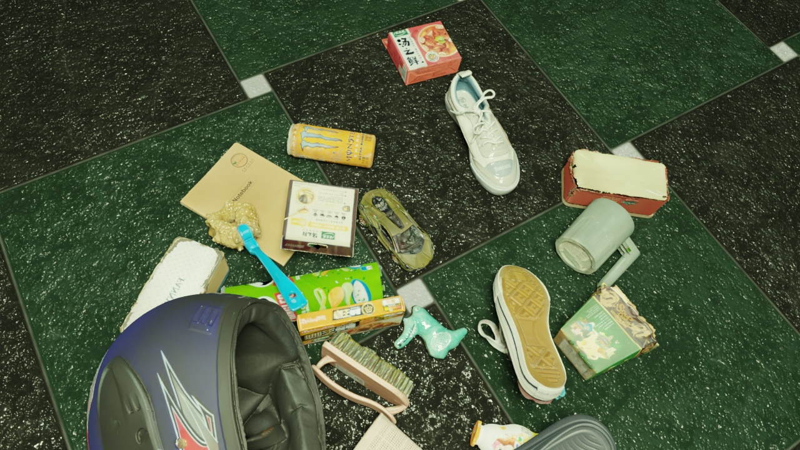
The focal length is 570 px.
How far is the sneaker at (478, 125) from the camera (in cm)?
101.6
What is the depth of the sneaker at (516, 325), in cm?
85.2
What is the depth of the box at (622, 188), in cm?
99.6
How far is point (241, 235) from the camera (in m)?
0.83
